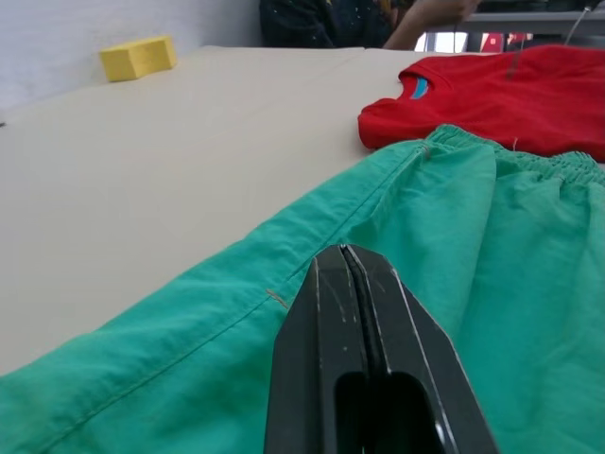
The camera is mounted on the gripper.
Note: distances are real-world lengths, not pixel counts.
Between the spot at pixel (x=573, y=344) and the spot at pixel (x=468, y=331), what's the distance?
0.031 m
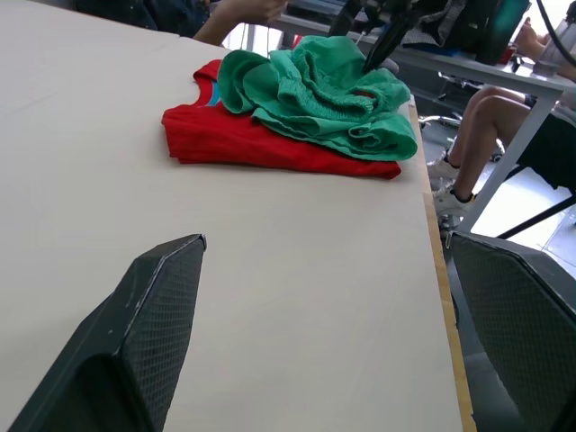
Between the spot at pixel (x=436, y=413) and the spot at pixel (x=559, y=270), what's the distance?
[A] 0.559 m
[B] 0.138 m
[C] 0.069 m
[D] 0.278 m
[B]
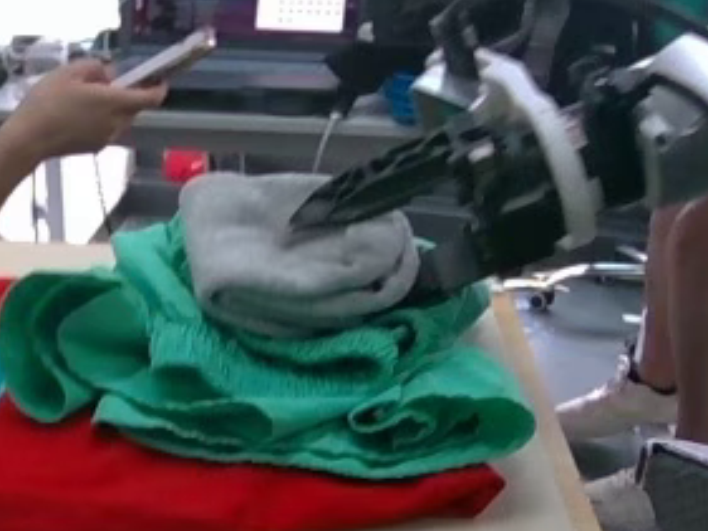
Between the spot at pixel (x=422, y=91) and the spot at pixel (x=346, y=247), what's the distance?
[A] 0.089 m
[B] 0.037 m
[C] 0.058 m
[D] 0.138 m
[A]
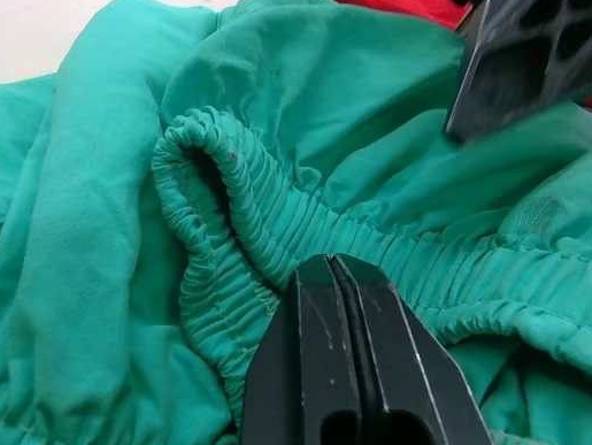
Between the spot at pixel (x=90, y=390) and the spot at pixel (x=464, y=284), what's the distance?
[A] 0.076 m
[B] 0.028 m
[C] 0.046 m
[A]
